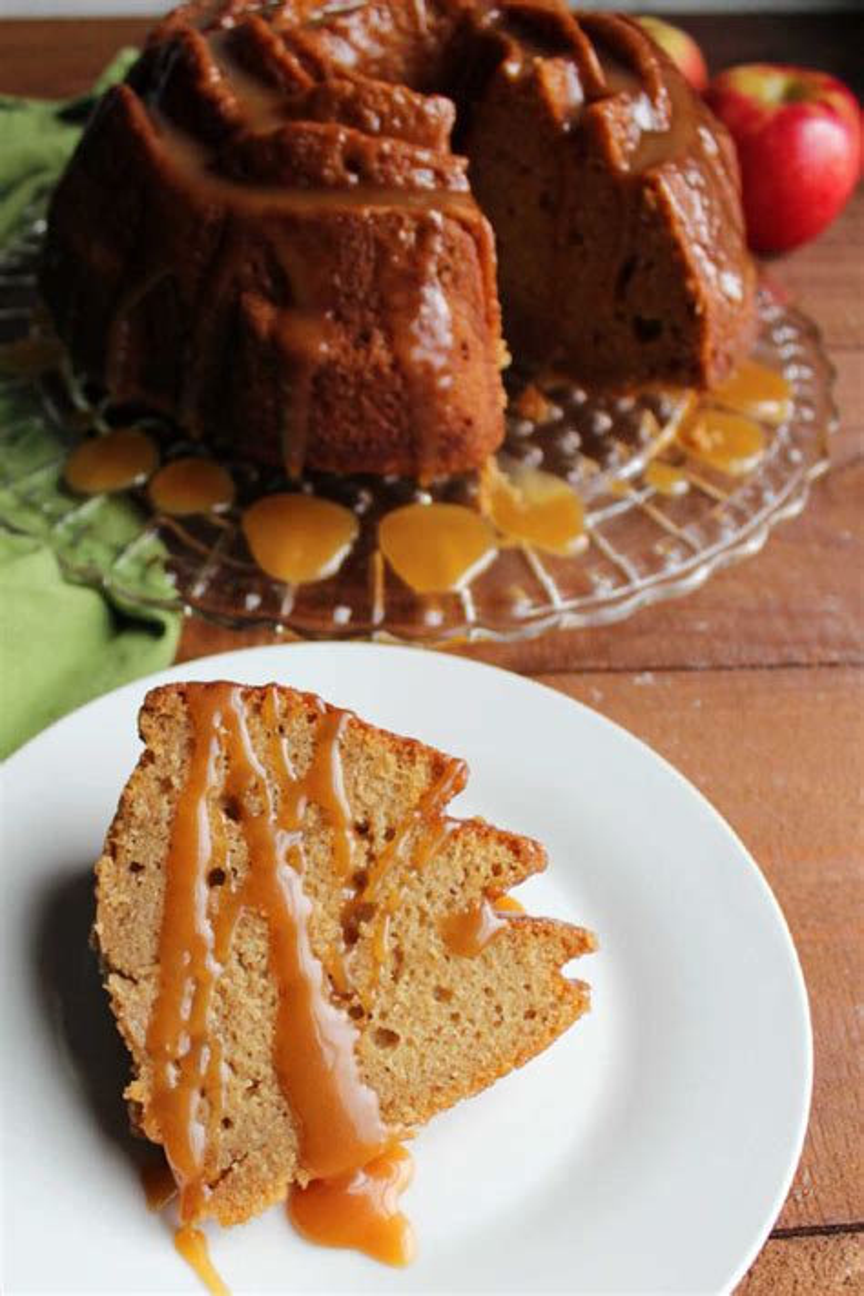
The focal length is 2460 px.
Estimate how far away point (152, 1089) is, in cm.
43.0
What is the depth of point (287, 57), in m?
0.58
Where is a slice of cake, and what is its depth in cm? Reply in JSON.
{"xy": [310, 943], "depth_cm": 44.7}
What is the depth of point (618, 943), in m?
0.47
